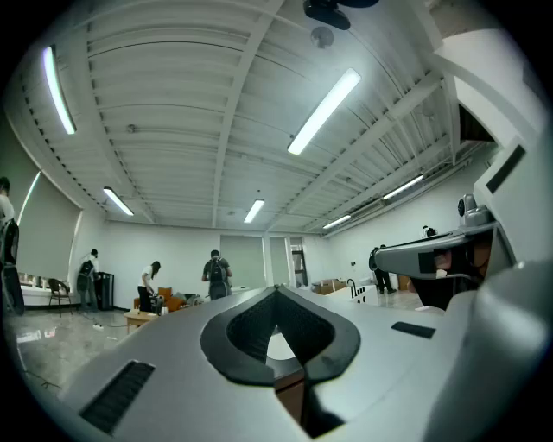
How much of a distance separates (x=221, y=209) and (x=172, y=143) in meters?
2.087

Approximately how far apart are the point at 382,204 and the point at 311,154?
130.96 inches

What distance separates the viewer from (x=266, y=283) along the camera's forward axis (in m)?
4.442

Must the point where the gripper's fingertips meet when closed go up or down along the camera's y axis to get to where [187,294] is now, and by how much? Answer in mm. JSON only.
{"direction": "down", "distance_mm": 2006}

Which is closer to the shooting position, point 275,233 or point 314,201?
point 314,201

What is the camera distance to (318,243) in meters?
5.920

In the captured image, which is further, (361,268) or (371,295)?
(361,268)

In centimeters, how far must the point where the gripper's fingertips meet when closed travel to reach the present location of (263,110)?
181.6

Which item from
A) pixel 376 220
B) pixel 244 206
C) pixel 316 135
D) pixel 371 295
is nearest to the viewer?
pixel 316 135

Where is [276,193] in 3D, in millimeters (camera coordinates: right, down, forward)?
(-14, -654, 2998)

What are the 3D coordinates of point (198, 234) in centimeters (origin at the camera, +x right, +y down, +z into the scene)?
(-250.3, 40.6, 379.7)

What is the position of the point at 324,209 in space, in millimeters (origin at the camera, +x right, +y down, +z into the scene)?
(1532, -399, 4031)

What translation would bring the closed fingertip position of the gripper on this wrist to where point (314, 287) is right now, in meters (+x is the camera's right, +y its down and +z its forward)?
(1.437, 2.514, 4.517)

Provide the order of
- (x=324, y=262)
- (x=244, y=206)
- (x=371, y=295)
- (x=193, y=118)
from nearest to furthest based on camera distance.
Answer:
1. (x=193, y=118)
2. (x=371, y=295)
3. (x=244, y=206)
4. (x=324, y=262)

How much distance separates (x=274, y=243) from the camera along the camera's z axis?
519.0 cm

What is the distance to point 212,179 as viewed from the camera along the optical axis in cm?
228.4

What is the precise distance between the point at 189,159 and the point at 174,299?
3353mm

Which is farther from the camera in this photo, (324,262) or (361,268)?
(324,262)

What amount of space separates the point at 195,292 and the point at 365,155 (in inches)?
210.98

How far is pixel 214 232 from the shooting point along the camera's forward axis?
4.080 m

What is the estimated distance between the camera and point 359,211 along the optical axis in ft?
13.253

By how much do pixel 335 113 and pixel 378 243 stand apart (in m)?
4.528

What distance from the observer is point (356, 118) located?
4.529ft

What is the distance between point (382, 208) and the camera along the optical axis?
3.736 meters

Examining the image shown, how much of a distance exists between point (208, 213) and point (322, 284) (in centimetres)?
443.4

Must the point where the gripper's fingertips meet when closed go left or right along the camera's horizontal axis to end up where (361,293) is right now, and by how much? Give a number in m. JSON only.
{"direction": "right", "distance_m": 1.423}

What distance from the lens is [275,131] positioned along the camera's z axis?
156.6cm
